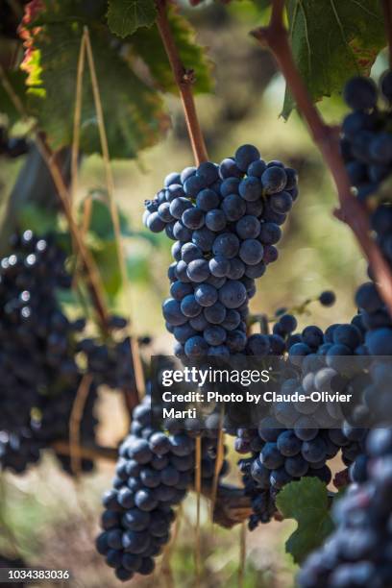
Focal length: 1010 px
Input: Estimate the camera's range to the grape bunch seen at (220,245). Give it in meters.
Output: Approximately 0.640m
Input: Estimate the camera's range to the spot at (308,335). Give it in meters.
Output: Approximately 0.636m
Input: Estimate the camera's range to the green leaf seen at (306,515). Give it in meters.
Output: Approximately 0.612m
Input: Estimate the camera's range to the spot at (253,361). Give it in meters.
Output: Approximately 0.672m
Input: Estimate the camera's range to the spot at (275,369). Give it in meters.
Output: Approximately 0.663m
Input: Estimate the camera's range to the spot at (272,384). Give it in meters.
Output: Approximately 0.658m
